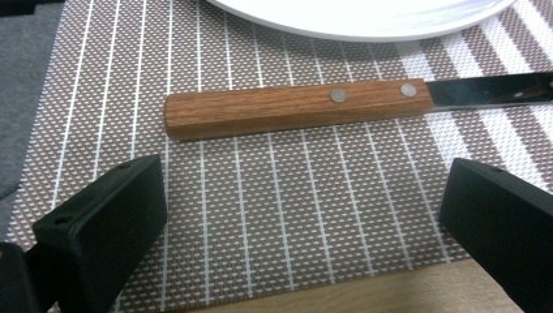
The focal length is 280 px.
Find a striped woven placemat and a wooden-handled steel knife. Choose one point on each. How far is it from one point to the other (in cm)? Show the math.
Striped woven placemat: pixel (261, 196), depth: about 10.0 cm
Wooden-handled steel knife: pixel (296, 108), depth: about 10.2 cm
Difference in the image plane: about 3.4 cm
Depth difference = 10.2 - 10.0 = 0.2 cm
Total distance = sqrt(difference in the image plane^2 + depth difference^2) = sqrt(3.4^2 + 0.2^2) = 3.4 cm
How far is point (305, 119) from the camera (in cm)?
10.3
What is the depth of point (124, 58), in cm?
12.6
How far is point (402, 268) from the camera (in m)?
0.091
